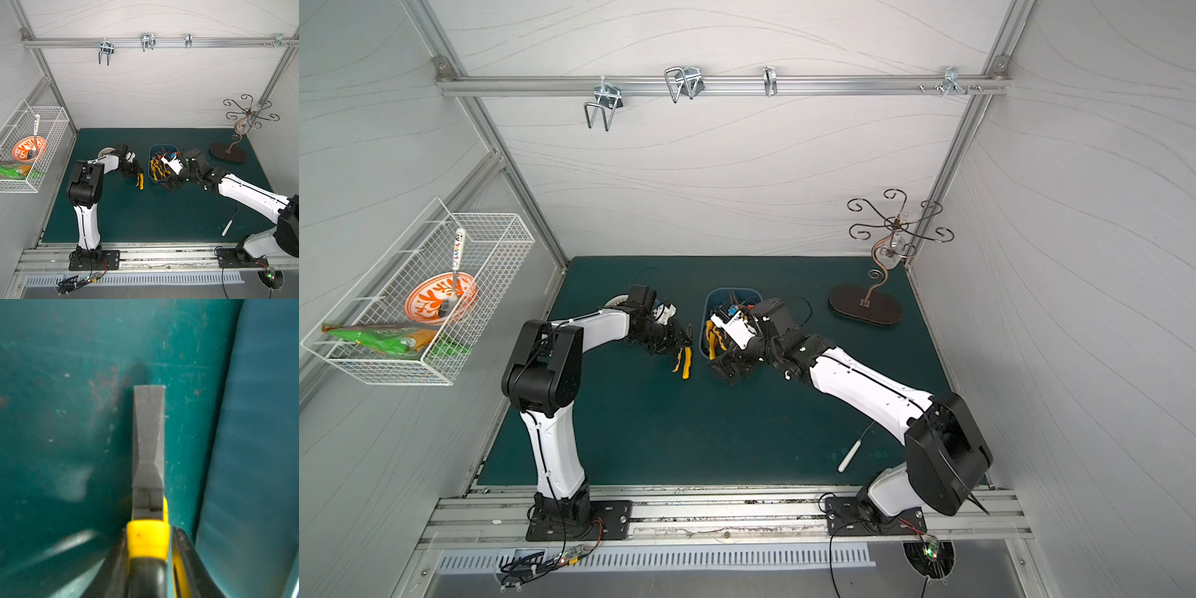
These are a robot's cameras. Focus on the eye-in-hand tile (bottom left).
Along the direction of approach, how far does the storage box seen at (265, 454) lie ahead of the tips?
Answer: 0.013 meters
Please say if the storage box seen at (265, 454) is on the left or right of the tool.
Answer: right
